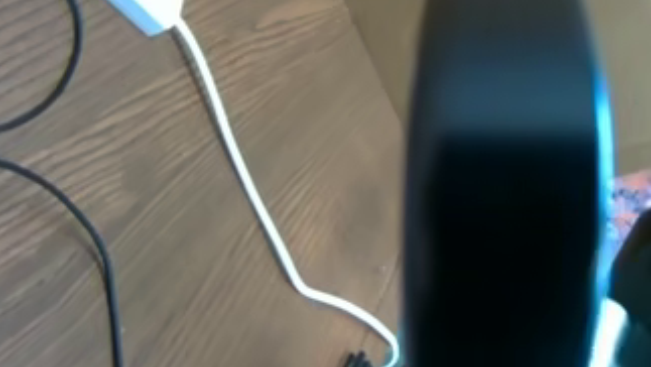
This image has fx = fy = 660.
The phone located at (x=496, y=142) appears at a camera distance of 4 cm.
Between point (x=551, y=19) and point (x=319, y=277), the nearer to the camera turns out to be point (x=551, y=19).
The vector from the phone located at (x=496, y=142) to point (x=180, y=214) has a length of 58 cm.
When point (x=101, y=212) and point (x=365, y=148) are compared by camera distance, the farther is point (x=365, y=148).
